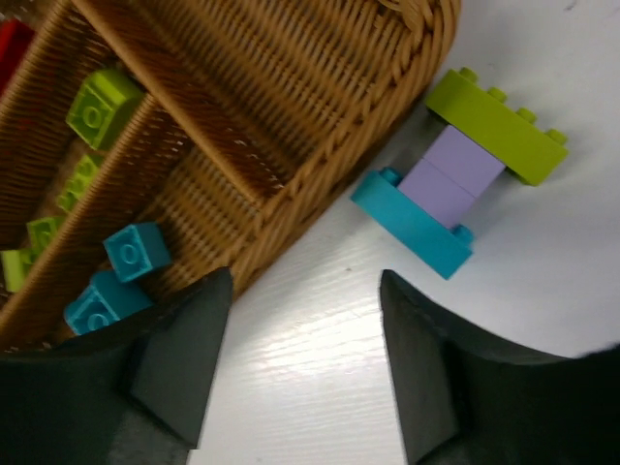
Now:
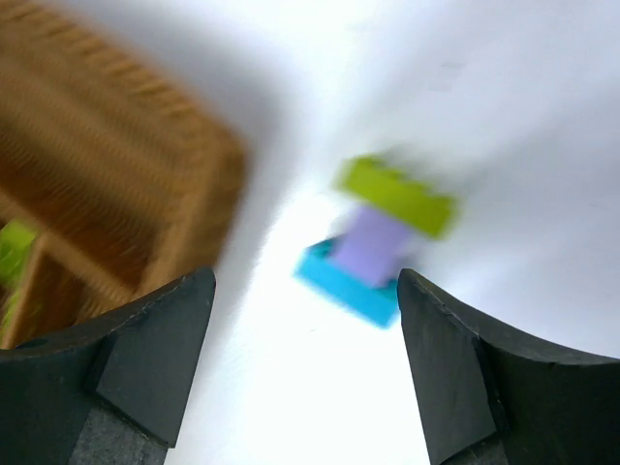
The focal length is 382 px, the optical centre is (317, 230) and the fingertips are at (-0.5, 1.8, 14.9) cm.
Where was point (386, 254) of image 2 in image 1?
[462, 191]
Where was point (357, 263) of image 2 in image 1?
[426, 197]
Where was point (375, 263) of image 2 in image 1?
[446, 199]
